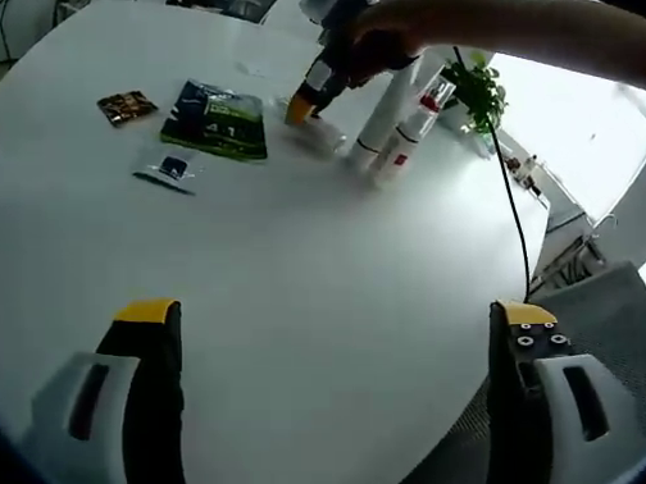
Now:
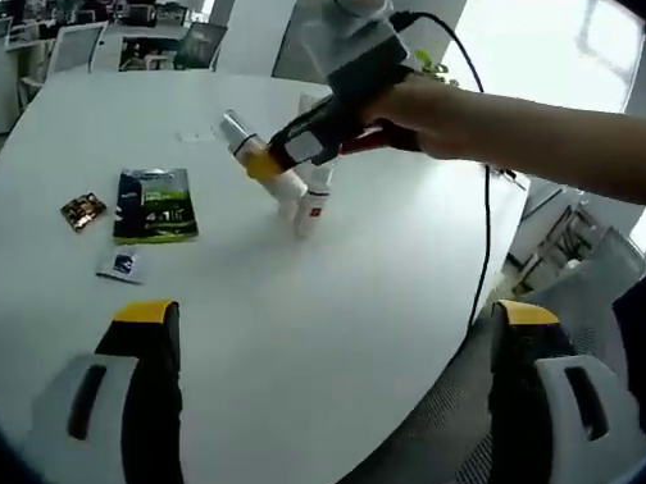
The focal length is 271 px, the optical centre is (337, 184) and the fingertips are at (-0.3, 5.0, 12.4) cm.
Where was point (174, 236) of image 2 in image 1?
[237, 153]
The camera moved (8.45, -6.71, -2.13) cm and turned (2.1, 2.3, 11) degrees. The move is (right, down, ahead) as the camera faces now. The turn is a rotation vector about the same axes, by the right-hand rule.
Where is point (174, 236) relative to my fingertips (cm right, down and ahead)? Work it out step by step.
Match in image 1: (237, 153)
Lens distortion: too large to triangulate
Depth ≈ 29.0 cm
Right of the camera ≈ -20.2 cm
Down from the camera ≈ 6.5 cm
From the fingertips = (right, down, depth) − fingertips = (-20.2, 6.5, 29.0) − (-0.3, 5.0, 12.4) = (-19.9, 1.5, 16.6) cm
Between the fingers? no
